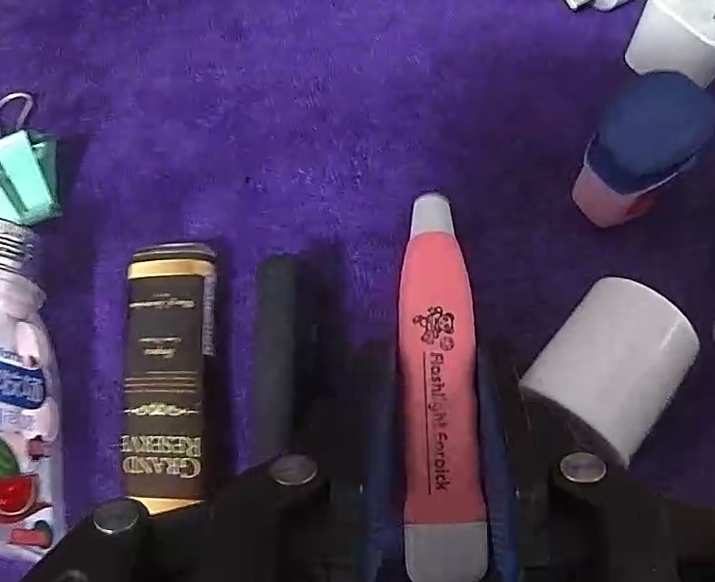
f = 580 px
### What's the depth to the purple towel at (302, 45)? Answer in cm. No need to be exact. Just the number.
17

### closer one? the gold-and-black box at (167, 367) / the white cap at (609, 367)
white cap

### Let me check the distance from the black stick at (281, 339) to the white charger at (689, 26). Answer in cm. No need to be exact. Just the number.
13

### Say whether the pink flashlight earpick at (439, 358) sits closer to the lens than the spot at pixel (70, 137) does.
Yes

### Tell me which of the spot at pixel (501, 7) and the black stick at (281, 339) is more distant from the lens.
spot at pixel (501, 7)

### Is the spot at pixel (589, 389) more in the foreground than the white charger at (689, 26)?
Yes

